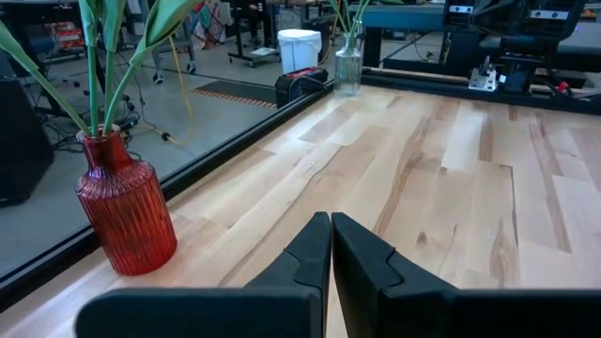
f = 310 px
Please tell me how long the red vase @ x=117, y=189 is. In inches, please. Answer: It measures roughly 4.9 in.
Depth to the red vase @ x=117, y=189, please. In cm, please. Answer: About 22.9 cm.
